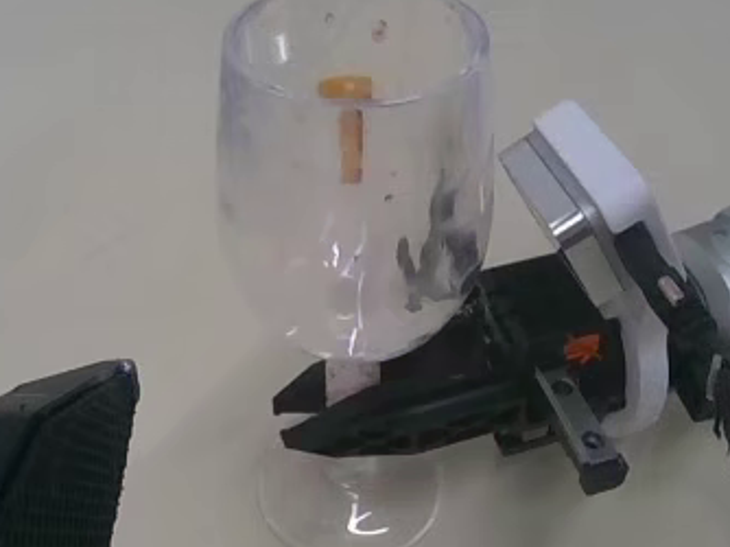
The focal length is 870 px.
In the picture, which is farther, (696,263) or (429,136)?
(696,263)

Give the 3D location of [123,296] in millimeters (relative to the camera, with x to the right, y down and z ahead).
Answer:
(-106, 10, 375)

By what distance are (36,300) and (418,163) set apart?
237 millimetres

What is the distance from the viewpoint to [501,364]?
0.848ft

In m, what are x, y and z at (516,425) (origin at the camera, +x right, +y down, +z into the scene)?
(0.047, 0.048, 0.266)

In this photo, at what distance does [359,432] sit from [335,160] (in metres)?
0.10

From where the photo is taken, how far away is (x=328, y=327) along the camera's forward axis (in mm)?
219

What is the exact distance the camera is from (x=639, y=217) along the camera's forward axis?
0.21m

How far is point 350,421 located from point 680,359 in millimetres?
98

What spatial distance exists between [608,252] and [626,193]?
0.055 feet

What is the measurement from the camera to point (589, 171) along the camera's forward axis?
216mm

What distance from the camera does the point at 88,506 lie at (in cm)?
8.5

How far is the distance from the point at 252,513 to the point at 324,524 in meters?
0.03

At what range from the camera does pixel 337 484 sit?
30.5cm

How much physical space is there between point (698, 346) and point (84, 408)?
0.19 metres

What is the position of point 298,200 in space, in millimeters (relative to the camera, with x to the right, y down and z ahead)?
(-16, -17, 201)

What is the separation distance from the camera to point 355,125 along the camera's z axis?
187mm

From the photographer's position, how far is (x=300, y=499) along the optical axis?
11.79 inches

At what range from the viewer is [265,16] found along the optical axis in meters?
0.21
